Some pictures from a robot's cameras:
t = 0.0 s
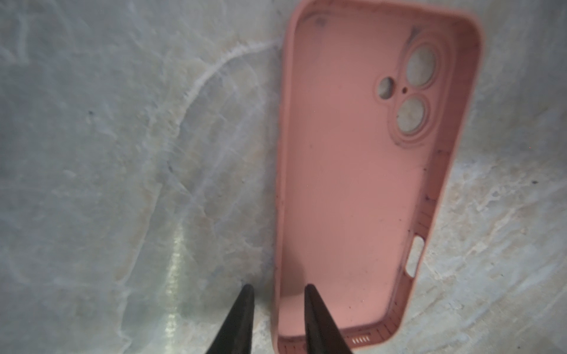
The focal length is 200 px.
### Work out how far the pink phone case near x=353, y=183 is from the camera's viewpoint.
approximately 0.092 m

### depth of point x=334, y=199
approximately 0.092 m

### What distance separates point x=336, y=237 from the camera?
approximately 0.098 m

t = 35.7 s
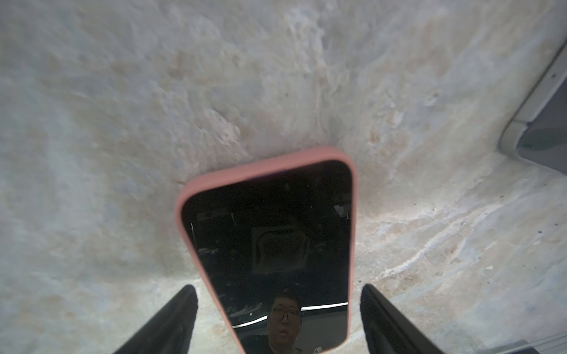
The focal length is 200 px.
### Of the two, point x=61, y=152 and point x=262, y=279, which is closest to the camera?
point x=61, y=152

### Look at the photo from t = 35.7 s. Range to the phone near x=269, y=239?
approximately 0.089 m

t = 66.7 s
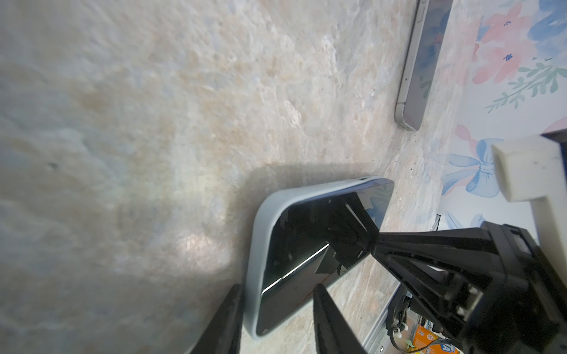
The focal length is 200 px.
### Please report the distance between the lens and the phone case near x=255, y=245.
approximately 0.088 m

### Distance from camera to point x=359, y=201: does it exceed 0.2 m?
no

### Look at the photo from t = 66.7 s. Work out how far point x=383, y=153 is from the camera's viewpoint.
approximately 0.191 m

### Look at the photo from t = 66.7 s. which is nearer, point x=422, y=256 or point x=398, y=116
point x=422, y=256

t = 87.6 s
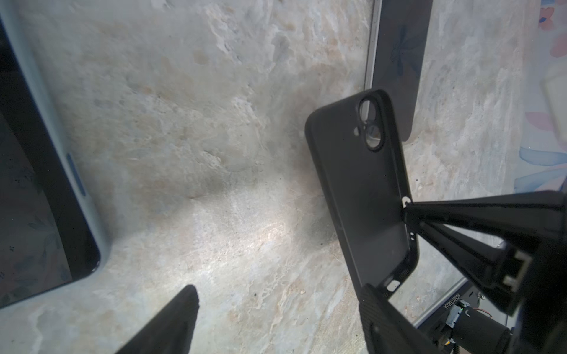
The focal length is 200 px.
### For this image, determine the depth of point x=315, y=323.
approximately 0.206 m

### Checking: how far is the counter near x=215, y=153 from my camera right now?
approximately 0.136 m

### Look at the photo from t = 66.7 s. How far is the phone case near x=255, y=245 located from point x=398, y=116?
approximately 0.182 m

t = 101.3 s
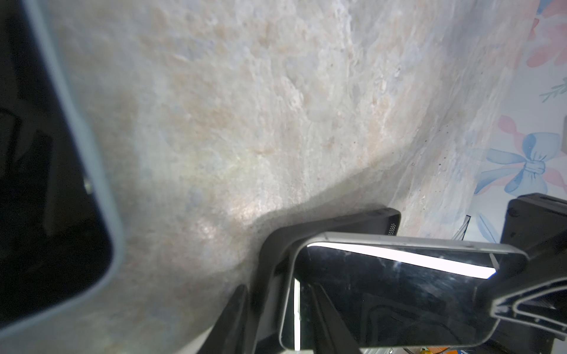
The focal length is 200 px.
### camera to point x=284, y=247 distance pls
approximately 0.086 m

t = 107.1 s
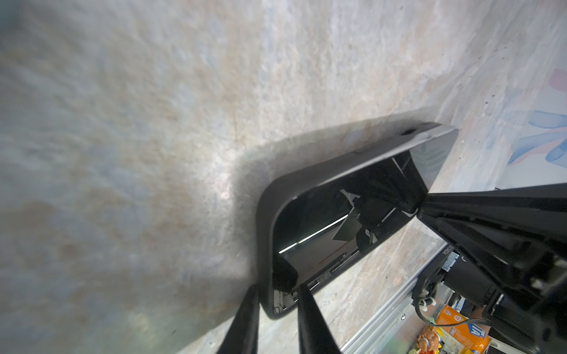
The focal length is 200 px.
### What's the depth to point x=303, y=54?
approximately 0.067 m

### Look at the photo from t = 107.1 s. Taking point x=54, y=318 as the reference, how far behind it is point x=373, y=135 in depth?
approximately 0.054 m

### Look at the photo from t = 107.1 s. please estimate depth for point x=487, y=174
approximately 0.340 m

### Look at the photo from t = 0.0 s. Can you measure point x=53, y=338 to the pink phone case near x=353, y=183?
approximately 0.146 m

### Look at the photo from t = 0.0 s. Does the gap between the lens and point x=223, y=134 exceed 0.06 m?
yes

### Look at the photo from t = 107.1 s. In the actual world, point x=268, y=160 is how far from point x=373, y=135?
approximately 0.066 m

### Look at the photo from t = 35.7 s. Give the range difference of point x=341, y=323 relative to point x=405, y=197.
approximately 0.022 m

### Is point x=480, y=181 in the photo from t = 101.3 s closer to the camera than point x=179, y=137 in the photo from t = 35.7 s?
no

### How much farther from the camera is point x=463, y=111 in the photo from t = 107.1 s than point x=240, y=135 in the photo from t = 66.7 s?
0.089 m

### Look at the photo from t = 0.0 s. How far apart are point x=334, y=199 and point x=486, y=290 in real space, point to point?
approximately 0.137 m

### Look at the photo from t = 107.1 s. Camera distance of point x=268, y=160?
approximately 0.074 m

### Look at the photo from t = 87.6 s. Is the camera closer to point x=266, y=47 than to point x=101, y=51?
no

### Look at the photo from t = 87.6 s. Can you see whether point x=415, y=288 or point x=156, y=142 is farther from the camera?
point x=415, y=288

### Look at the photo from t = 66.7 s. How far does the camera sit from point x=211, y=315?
approximately 0.089 m

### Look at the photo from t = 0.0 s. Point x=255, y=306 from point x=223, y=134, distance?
approximately 0.080 m

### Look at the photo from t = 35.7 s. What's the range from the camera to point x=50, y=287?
approximately 0.089 m

